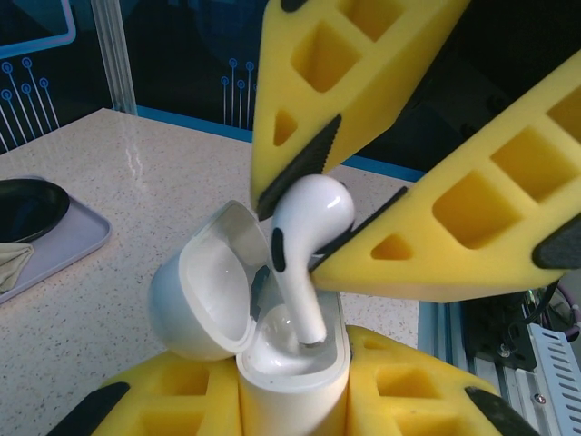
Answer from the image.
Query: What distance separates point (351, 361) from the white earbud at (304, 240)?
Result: The distance of point (351, 361) from the white earbud at (304, 240) is about 27mm.
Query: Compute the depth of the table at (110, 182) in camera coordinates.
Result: In camera coordinates, the table at (110, 182) has a depth of 562mm.
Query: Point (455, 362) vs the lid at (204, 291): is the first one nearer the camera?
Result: no
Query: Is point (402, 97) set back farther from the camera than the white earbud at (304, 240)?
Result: yes
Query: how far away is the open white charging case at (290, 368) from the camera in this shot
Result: The distance from the camera to the open white charging case at (290, 368) is 64mm.
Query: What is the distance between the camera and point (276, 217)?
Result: The z-distance from the camera to point (276, 217) is 65mm.
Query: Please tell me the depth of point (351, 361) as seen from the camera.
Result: The depth at point (351, 361) is 69mm.
